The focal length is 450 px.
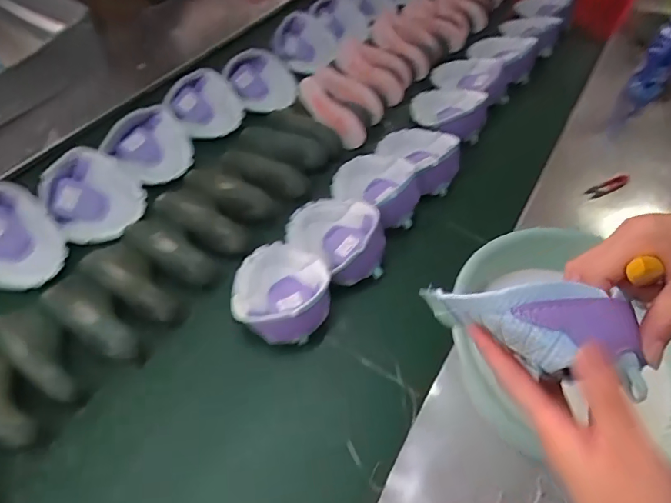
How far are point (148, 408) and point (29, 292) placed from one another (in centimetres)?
27.1

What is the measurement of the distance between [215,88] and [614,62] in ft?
3.163

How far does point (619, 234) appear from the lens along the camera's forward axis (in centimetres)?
31.3

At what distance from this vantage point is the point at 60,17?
80.3 centimetres

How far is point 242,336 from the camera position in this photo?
0.648 metres

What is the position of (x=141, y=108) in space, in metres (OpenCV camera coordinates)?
(-0.340, -0.252, 0.791)

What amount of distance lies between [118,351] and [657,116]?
117.8 centimetres

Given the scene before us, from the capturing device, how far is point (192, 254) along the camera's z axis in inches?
26.32

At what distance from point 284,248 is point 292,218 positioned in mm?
79

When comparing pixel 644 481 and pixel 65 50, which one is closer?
pixel 644 481

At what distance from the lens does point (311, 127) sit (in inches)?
33.67

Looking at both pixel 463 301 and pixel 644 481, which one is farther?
pixel 463 301

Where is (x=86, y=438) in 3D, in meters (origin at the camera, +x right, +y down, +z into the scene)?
(-0.307, 0.231, 0.554)

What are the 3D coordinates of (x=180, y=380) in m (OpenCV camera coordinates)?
(-0.209, 0.174, 0.606)

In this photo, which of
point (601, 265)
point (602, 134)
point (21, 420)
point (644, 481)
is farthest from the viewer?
point (602, 134)

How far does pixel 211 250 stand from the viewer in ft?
2.295

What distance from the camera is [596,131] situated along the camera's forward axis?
100.1 cm

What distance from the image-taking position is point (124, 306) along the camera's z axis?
0.665m

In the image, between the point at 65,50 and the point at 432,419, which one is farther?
the point at 65,50

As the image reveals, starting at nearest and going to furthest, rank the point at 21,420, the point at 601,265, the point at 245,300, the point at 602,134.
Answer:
the point at 601,265 < the point at 21,420 < the point at 245,300 < the point at 602,134

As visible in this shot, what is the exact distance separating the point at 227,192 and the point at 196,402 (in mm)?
332

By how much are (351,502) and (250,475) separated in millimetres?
130

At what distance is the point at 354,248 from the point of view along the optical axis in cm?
69.2
